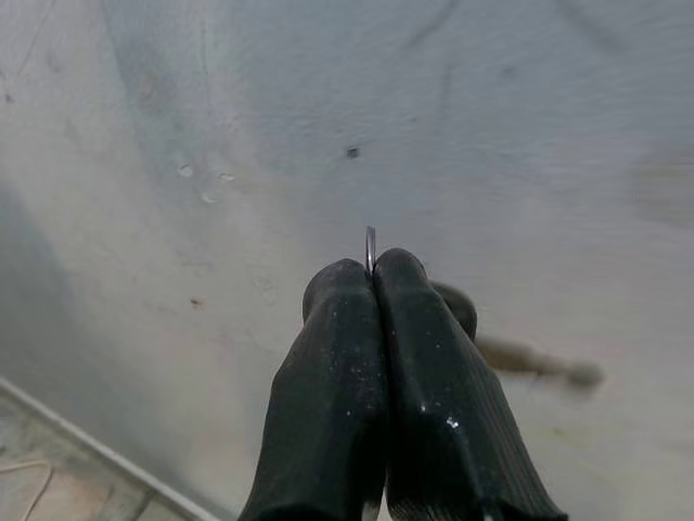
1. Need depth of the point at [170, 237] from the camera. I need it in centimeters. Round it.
Maybe 39 cm.
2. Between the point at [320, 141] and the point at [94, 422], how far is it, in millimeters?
Just about 932 mm.
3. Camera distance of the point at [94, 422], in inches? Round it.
Close to 36 in.
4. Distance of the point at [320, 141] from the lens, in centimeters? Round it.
Close to 26 cm.
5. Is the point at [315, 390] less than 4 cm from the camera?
no
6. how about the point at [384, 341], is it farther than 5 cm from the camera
yes
